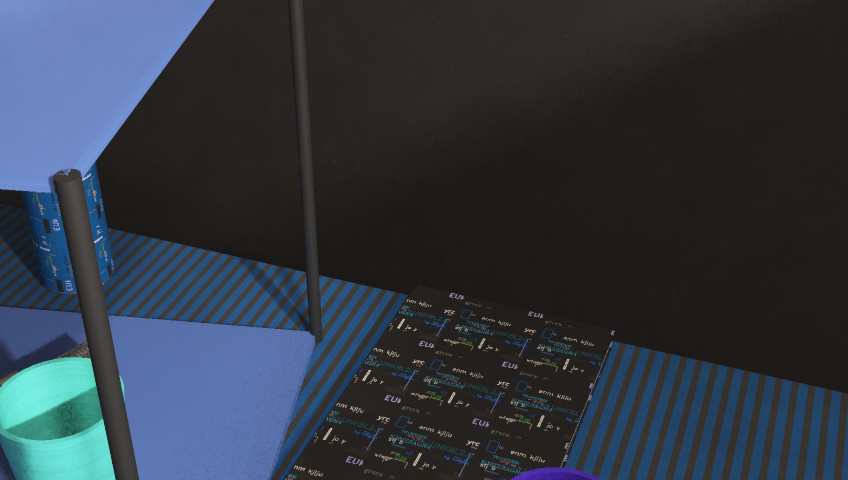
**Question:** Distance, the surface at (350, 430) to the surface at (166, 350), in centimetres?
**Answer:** 15.3 centimetres.

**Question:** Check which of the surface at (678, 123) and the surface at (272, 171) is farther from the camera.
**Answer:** The surface at (272, 171).

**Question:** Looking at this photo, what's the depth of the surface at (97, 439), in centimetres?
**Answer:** 56.1 centimetres.

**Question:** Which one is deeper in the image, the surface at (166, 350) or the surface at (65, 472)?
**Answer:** The surface at (166, 350).

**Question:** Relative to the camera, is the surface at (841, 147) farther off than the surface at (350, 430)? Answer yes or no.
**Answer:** Yes.

